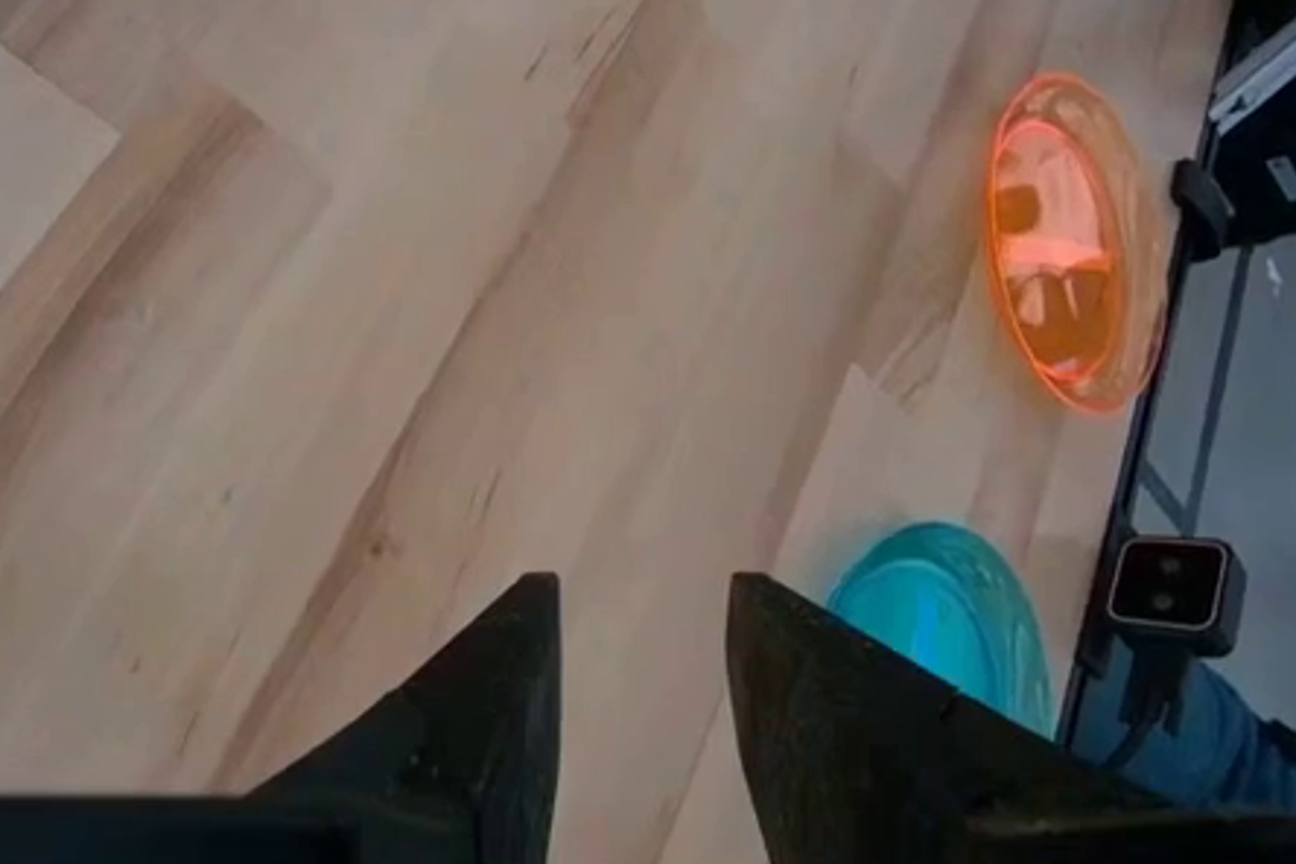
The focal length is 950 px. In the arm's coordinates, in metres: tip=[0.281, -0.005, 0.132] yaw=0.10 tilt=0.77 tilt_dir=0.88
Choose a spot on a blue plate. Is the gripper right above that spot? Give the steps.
Blue plate: at (932, 596)
Going straight down, the gripper lands at: (274, 624)
Gap right in the image ≈ 0.251 m
Gap up in the image ≈ 0.009 m
Image right, in the arm's axes = (cos(yaw), sin(yaw)) = (cos(0.10), sin(0.10)) = (0.995, 0.100)
Image up, in the arm's axes = (-sin(yaw), cos(yaw)) = (-0.100, 0.995)
Move = gap right * image right + gap up * image up = 0.251 * (0.995, 0.100) + 0.009 * (-0.100, 0.995) = (0.249, 0.034) m
Goal = tip + move = (0.281, -0.005) + (0.249, 0.034) = (0.530, 0.029) m
Length of the move = sqrt(0.249^2 + 0.034^2) = 0.251 m
Lined up (within 0.02 m)? 0.251 >= 0.02, so no
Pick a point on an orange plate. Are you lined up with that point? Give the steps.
Orange plate: at (1075, 217)
Going straight down, the gripper lands at: (274, 624)
Gap right in the image ≈ 0.374 m
Gap up in the image ≈ 0.191 m
Image right, in the arm's axes = (cos(yaw), sin(yaw)) = (cos(0.10), sin(0.10)) = (0.995, 0.100)
Image up, in the arm's axes = (-sin(yaw), cos(yaw)) = (-0.100, 0.995)
Move = gap right * image right + gap up * image up = 0.374 * (0.995, 0.100) + 0.191 * (-0.100, 0.995) = (0.353, 0.227) m
Goal = tip + move = (0.281, -0.005) + (0.353, 0.227) = (0.634, 0.222) m
Length of the move = sqrt(0.353^2 + 0.227^2) = 0.420 m
Lined up (within 0.02 m)? 0.420 >= 0.02, so no
